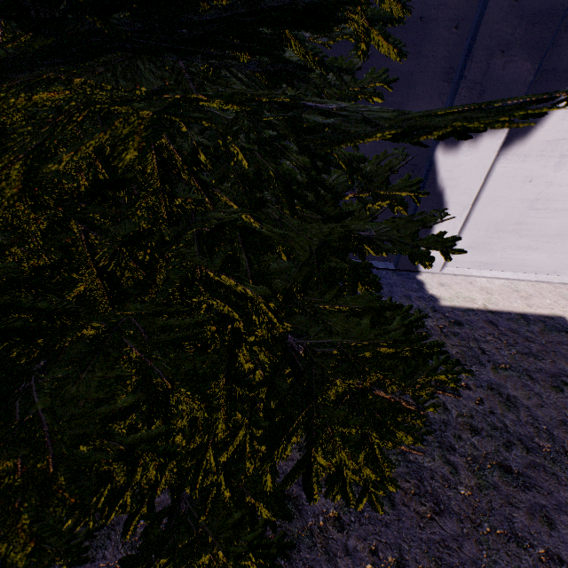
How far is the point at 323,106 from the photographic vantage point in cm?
101

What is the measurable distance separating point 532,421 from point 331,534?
127 inches

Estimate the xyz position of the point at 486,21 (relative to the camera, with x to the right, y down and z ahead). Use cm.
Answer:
(255, -329, 357)

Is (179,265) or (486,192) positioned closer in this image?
(179,265)

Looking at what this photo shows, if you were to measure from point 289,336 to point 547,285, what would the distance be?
702 centimetres

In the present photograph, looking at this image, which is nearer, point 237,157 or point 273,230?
point 237,157

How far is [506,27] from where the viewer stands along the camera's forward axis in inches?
141

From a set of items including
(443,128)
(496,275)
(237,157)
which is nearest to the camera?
(443,128)

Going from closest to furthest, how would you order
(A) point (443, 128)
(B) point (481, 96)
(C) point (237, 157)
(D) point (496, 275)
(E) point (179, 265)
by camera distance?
(A) point (443, 128)
(E) point (179, 265)
(C) point (237, 157)
(B) point (481, 96)
(D) point (496, 275)

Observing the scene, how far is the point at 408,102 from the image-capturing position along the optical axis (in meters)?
4.42

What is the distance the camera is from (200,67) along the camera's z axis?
126cm

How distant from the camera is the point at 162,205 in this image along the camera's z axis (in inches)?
68.7

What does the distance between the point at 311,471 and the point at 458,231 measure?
5.78 meters

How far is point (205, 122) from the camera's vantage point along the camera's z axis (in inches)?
80.3

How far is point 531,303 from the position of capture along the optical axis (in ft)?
18.5

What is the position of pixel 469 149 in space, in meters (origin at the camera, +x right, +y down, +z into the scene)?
(2.98, -2.16, 4.55)

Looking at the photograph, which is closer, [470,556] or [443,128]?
[443,128]

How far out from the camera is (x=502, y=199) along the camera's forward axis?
5.21 m

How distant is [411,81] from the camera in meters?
4.23

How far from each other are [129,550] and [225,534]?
1764mm

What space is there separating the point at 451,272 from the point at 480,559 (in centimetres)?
484

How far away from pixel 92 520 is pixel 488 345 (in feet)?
19.5

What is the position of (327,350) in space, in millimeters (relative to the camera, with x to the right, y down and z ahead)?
(244, 367, 1575)
